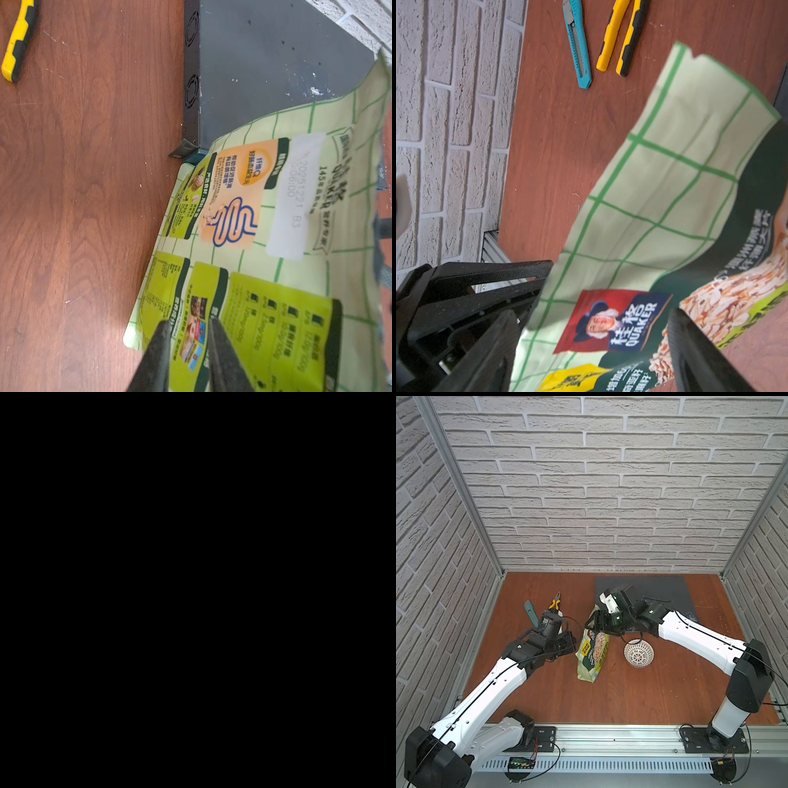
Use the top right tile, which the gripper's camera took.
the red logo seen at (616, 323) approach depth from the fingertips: 0.010 m
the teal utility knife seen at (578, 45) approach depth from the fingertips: 0.364 m
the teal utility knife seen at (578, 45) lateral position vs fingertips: 0.029 m to the left
